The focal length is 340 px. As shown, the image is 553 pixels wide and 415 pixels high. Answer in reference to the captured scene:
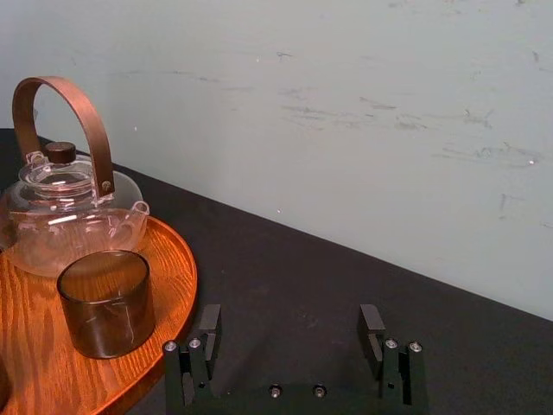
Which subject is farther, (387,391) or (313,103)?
(313,103)

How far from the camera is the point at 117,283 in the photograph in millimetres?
300

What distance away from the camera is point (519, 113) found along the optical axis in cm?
30.2

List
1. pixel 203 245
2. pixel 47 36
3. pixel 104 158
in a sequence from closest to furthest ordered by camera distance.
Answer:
pixel 104 158 → pixel 203 245 → pixel 47 36

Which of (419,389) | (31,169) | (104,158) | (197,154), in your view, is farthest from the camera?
(197,154)

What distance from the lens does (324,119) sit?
39.7cm

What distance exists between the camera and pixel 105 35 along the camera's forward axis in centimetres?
53.0

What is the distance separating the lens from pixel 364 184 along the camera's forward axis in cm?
40.1

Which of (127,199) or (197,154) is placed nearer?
(127,199)

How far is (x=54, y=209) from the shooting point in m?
0.32

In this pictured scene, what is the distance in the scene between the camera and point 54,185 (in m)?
0.32

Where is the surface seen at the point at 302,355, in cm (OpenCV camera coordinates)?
(2.1, 12.1, 28.8)

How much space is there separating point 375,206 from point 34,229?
35.6 centimetres

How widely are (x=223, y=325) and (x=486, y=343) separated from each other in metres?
0.24

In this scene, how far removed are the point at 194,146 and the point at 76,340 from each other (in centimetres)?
32.9

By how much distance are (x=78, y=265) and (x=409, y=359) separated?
0.837ft

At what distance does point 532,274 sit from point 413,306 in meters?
0.12

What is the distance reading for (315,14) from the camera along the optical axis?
0.36m

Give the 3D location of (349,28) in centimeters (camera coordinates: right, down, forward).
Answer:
(7.3, -18.9, 34.8)

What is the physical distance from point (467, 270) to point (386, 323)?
0.408ft

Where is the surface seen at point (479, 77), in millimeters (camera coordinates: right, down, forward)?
(183, -124, 307)

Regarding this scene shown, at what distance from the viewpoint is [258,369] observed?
0.27 metres
